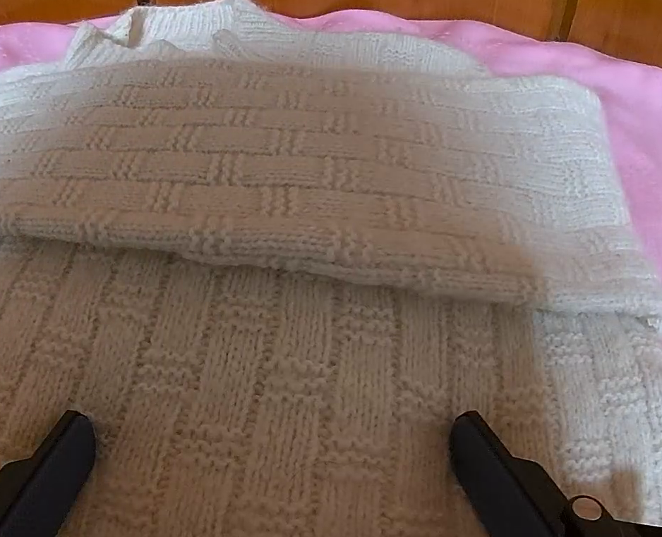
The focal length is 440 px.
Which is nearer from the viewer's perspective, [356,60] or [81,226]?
[81,226]

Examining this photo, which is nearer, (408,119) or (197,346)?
(197,346)

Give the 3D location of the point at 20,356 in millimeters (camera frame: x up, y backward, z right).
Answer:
(-24, -97, -85)

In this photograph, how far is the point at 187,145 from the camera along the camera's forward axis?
0.470 feet

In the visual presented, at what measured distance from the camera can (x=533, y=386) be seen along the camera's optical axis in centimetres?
11.2

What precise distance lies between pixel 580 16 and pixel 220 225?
0.42 metres

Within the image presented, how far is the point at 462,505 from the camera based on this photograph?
0.09 m

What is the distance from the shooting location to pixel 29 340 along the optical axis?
0.10 m

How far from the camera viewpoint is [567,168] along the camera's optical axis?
16.3 centimetres

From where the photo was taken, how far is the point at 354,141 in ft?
0.50

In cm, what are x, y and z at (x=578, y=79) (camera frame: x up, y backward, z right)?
(15.2, -28.6, 20.1)

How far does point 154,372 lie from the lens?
10.2 cm

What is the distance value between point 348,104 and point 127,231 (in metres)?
0.10

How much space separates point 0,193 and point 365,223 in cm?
12.8

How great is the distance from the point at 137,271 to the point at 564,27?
437 mm

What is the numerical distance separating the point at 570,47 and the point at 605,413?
0.34m

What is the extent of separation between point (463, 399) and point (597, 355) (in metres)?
0.05

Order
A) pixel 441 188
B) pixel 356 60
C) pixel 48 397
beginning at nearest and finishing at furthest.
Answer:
pixel 48 397 → pixel 441 188 → pixel 356 60

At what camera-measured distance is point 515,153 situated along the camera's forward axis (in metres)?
0.17

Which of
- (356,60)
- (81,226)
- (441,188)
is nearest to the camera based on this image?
(81,226)

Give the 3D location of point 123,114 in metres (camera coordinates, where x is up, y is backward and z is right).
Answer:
(0.063, -0.152, -0.080)

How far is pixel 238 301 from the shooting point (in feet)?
0.39

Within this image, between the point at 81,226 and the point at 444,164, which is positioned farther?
the point at 444,164
